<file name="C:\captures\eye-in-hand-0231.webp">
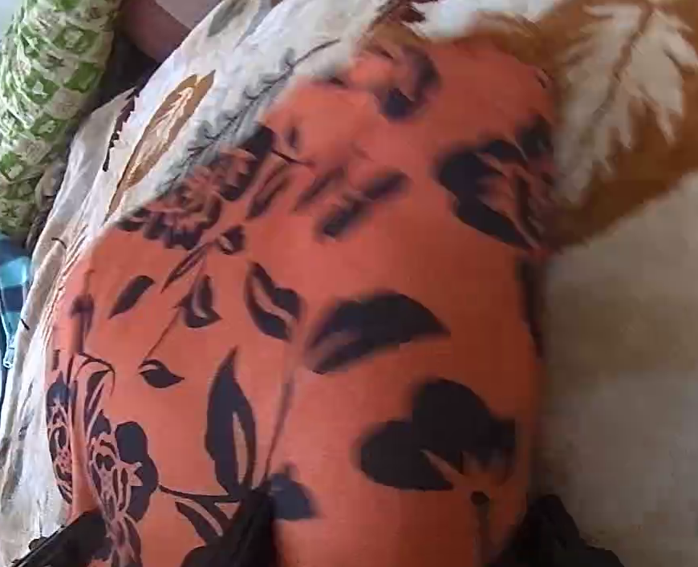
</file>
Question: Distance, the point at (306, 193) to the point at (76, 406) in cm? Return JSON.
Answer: {"result_cm": 13.5}

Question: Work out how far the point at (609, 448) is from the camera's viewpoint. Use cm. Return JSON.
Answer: {"result_cm": 10.2}

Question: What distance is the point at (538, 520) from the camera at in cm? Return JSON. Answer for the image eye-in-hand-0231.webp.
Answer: {"result_cm": 8.9}

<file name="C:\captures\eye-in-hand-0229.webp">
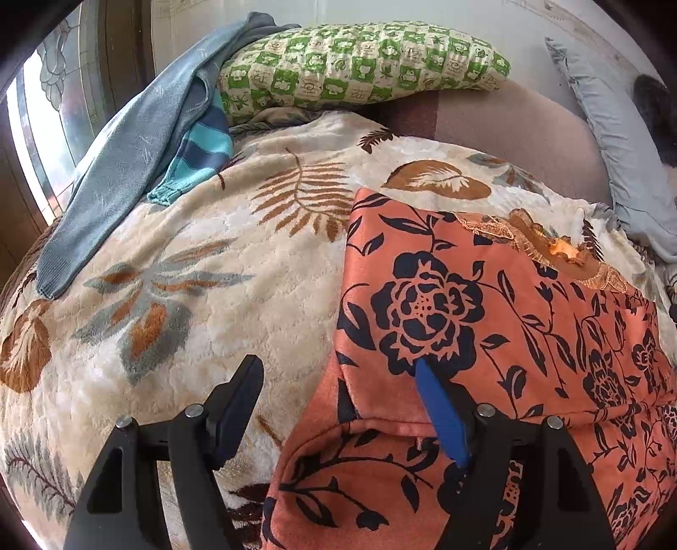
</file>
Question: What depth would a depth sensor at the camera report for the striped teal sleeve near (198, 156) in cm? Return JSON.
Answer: {"result_cm": 28.6}

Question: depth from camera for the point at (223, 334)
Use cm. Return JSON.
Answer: {"result_cm": 14.8}

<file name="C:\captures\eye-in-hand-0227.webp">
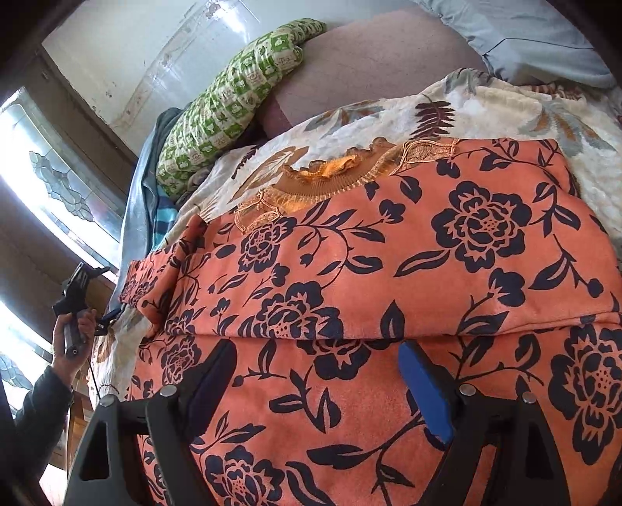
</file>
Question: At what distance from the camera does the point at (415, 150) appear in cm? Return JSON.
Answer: {"result_cm": 19.6}

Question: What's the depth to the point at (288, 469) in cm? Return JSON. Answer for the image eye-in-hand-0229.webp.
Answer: {"result_cm": 9.1}

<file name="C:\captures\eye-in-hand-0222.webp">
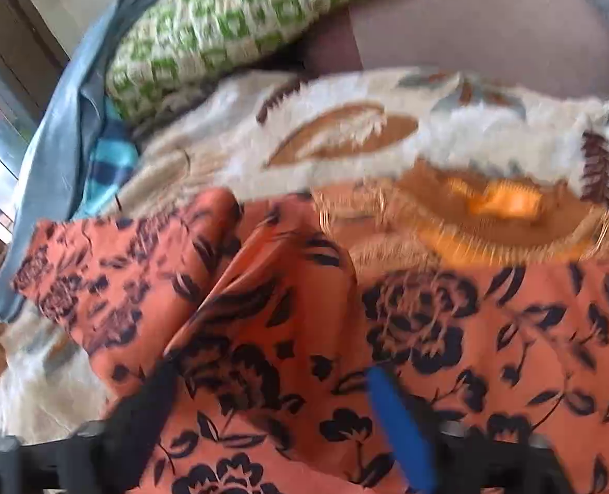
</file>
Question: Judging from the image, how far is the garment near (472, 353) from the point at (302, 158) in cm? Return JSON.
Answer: {"result_cm": 23.6}

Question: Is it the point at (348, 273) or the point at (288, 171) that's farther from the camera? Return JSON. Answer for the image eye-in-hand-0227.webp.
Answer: {"result": "point at (288, 171)"}

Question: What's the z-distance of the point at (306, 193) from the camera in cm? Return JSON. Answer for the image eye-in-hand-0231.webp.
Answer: {"result_cm": 14.2}

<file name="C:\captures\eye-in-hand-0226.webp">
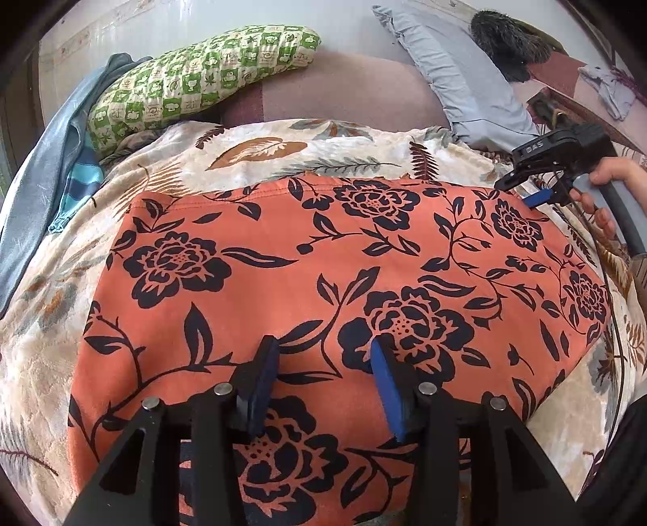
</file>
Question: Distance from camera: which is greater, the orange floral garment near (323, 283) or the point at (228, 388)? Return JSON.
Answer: {"result": "orange floral garment near (323, 283)"}

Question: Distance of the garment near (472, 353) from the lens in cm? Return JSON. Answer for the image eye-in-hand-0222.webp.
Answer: {"result_cm": 14.7}

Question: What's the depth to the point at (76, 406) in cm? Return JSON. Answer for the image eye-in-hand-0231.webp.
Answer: {"result_cm": 18.4}

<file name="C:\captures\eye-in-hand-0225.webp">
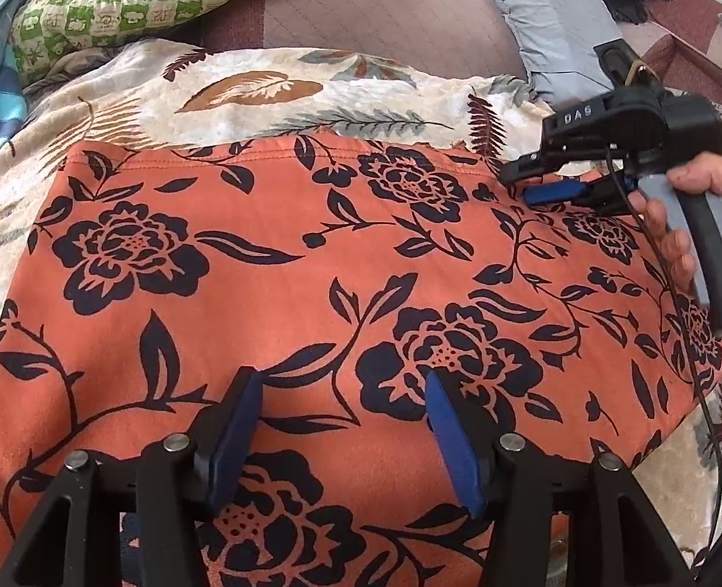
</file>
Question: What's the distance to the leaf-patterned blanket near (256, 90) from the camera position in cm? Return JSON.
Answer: {"result_cm": 33.4}

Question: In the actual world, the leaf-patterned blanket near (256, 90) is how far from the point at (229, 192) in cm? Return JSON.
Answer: {"result_cm": 23.6}

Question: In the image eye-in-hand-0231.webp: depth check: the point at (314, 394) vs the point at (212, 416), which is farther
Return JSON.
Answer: {"result": "point at (212, 416)"}

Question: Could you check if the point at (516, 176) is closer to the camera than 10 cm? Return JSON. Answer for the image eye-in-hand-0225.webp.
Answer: {"result": false}

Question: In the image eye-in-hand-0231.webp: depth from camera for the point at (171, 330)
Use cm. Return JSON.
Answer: {"result_cm": 15.7}

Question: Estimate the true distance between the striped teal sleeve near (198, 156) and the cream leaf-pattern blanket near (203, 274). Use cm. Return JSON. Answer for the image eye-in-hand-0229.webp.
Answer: {"result_cm": 22.4}

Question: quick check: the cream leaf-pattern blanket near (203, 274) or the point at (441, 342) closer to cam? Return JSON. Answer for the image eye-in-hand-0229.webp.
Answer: {"result": "point at (441, 342)"}

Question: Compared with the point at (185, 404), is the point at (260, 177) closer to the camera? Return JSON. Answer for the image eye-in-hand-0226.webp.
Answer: {"result": false}

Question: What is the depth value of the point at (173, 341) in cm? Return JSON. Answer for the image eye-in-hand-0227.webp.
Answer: {"result_cm": 23.9}

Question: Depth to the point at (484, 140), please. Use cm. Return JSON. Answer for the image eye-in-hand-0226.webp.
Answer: {"result_cm": 39.6}

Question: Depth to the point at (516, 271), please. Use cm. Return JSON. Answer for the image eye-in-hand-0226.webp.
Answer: {"result_cm": 17.0}

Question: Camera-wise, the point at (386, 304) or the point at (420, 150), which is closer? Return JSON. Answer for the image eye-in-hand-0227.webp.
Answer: {"result": "point at (386, 304)"}

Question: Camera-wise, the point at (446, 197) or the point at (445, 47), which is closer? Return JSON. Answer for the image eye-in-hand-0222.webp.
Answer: {"result": "point at (446, 197)"}

